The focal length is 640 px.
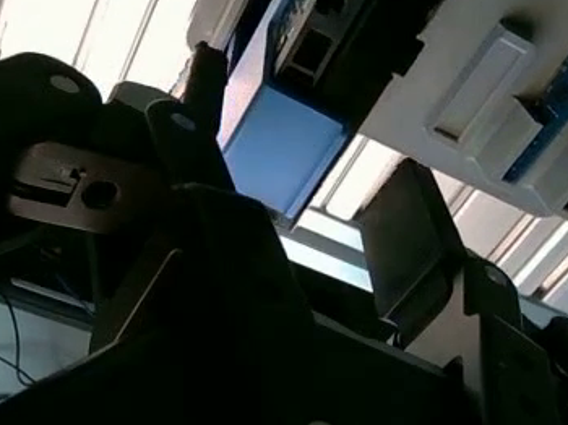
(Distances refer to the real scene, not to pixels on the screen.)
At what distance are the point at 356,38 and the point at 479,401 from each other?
7.5 cm

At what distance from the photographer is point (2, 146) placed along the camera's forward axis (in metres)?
0.087

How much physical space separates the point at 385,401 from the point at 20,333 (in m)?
1.358

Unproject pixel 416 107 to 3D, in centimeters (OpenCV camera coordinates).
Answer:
(6.0, -4.8, 29.5)

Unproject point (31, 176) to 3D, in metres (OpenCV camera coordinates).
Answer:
(-0.037, -0.005, 0.093)

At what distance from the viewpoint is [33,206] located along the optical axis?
0.096 meters

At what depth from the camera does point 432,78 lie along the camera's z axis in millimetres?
287

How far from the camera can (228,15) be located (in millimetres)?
259

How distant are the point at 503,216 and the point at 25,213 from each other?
28.9cm

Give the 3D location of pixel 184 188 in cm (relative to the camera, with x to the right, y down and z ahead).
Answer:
(-1.5, -0.3, 9.3)

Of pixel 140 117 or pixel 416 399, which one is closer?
pixel 416 399

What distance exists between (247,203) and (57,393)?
0.039m

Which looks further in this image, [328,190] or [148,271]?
[328,190]

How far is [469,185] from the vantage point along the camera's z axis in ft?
1.077

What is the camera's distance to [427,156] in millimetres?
311

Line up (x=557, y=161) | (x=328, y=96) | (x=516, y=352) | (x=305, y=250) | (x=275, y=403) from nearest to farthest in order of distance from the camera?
(x=275, y=403) → (x=516, y=352) → (x=328, y=96) → (x=557, y=161) → (x=305, y=250)

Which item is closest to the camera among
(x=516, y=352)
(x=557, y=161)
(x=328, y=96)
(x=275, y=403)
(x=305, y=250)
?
(x=275, y=403)

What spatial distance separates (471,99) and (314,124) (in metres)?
0.175

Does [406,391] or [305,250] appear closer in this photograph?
[406,391]

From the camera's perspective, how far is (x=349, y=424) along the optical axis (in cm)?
6.9

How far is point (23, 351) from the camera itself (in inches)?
52.45

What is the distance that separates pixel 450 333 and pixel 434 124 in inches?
8.02

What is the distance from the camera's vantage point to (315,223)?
342mm
